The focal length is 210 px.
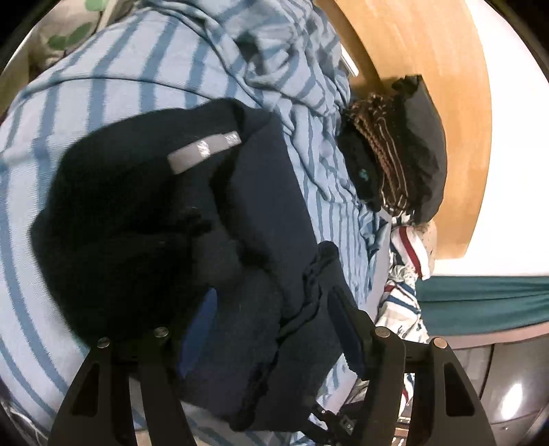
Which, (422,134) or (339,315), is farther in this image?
(422,134)

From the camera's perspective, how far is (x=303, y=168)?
0.297 meters

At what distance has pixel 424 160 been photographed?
30.0cm

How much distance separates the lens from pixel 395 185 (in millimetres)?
398

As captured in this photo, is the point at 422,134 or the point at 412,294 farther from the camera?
the point at 412,294

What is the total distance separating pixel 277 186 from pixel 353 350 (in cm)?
16.0

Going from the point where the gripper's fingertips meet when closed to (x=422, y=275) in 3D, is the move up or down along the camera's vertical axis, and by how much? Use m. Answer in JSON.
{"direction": "down", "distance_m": 0.173}

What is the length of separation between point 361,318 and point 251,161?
145 mm

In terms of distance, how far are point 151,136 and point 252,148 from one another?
87mm

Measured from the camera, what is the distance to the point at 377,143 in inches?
13.82

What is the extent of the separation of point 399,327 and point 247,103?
0.873m

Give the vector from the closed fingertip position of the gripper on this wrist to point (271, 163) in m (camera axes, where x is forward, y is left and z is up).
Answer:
(0.065, 0.001, 0.101)

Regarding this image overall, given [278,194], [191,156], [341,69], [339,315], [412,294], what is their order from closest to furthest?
1. [339,315]
2. [191,156]
3. [278,194]
4. [341,69]
5. [412,294]

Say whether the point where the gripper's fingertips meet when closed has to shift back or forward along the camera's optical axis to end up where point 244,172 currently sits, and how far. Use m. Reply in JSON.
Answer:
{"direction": "forward", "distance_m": 0.033}

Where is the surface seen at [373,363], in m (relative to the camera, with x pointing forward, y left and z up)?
(0.060, -0.037, -0.048)

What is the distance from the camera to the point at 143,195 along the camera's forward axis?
11.9 centimetres

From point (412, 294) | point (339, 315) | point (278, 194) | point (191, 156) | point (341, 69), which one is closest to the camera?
point (339, 315)

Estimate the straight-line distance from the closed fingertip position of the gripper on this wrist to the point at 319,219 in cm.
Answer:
23.2

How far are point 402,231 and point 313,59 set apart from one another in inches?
29.76

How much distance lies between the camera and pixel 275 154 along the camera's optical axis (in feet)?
0.658

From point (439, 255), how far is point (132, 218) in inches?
55.37

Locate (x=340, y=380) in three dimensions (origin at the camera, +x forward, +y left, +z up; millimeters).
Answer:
(445, -180, -398)

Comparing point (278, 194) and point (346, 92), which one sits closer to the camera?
point (278, 194)

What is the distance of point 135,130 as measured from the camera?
0.110 m

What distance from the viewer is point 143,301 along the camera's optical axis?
11.0 cm

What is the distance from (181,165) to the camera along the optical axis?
13.7 centimetres

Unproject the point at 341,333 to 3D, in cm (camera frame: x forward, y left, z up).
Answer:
(8.9, -3.3, -4.9)
